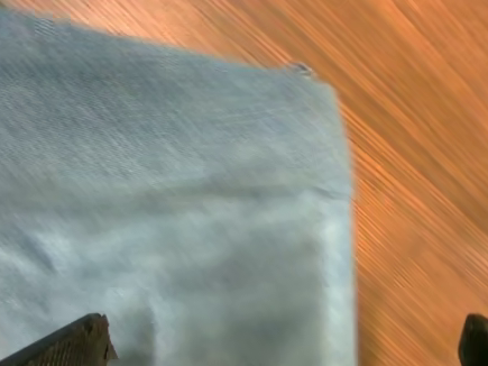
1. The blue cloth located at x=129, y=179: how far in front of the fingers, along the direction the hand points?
About 3.9 inches.
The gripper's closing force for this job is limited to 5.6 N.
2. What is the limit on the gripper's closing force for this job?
The closing force is limited to 5.6 N.
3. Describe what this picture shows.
A greyish-blue piece of fabric lies on an orange-brown wood-grain surface, with dark gripper tips showing at the lower corners.
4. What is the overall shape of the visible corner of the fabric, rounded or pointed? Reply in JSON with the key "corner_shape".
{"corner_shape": "rounded"}
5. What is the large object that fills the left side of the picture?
It is a piece of greyish-blue fabric that looks like denim.
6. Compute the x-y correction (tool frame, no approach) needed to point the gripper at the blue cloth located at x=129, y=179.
Left by 3.1 inches / up by 0.1 inches.
